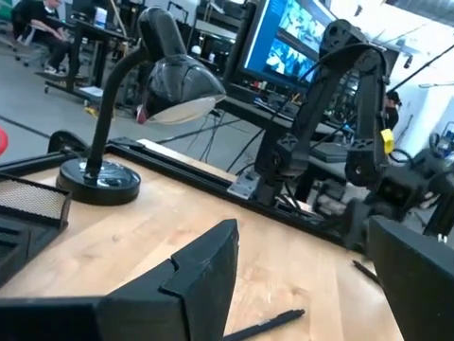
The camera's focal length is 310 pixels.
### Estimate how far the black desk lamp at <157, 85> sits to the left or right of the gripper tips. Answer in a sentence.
That's 17.6 cm left.

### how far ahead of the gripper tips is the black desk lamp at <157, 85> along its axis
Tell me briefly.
35.4 cm forward.

